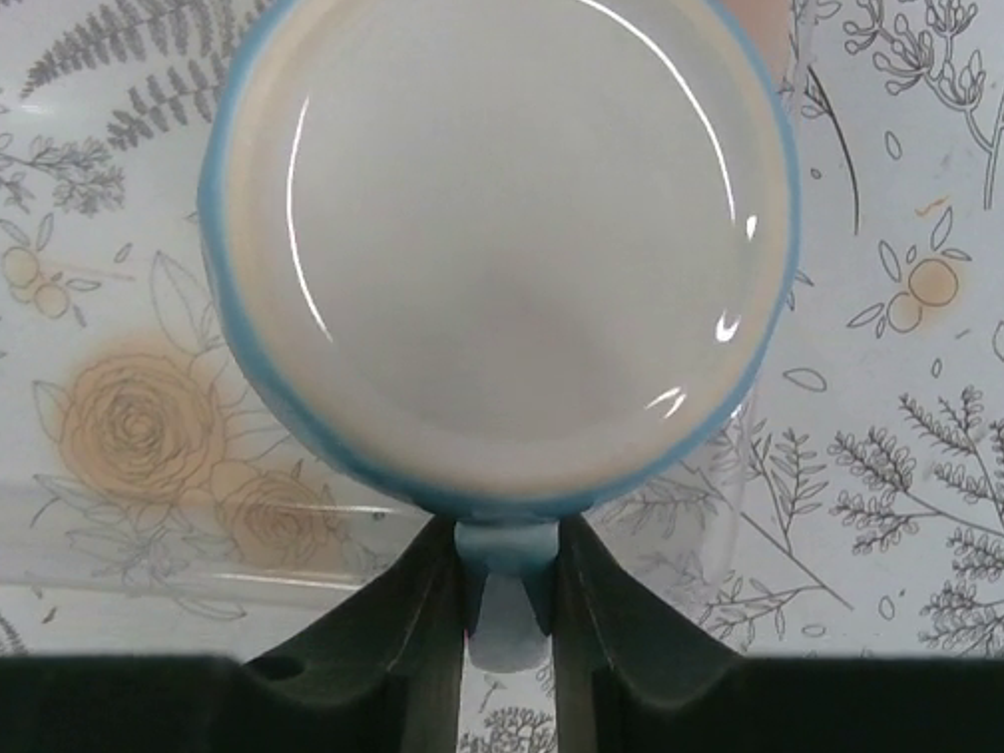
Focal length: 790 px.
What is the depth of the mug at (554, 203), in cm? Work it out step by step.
Physical size ≈ 8.4 cm
Edge pixels: (286, 423), (750, 44)
Size in the image = sqrt((750 - 286)^2 + (423 - 44)^2) = 599 px
Depth = focal length * physical size / size in the image = 790 * 8.4 / 599 = 11.1 cm
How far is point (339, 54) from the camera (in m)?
0.105
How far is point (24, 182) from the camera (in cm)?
18.5
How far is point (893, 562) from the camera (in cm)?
21.0
